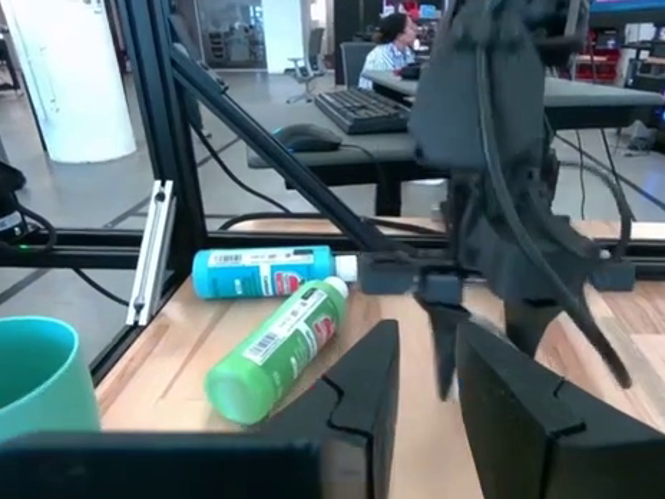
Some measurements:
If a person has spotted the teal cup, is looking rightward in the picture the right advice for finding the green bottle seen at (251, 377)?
yes
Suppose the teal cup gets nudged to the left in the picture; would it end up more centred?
no
